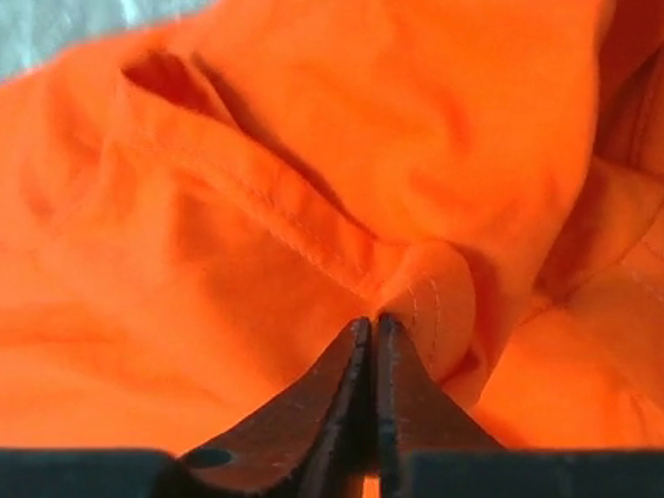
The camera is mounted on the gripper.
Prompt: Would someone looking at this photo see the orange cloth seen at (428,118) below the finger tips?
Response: no

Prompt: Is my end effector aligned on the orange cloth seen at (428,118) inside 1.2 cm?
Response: no

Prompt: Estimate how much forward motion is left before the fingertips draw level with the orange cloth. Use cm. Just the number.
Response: 5.2

